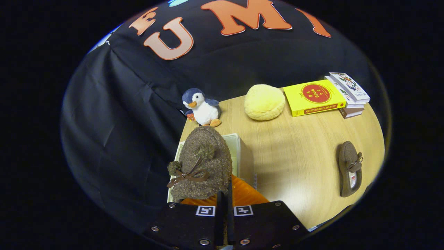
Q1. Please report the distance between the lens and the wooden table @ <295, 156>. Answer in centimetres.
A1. Roughly 32 centimetres.

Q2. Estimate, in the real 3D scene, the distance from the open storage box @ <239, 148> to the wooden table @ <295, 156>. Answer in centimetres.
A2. Roughly 23 centimetres.

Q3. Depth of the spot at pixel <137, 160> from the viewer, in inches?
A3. Roughly 22 inches.

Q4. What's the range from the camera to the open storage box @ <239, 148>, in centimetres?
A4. Roughly 23 centimetres.

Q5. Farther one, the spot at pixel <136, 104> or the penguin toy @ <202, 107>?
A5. The spot at pixel <136, 104>.

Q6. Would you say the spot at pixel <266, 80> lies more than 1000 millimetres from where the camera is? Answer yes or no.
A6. No.

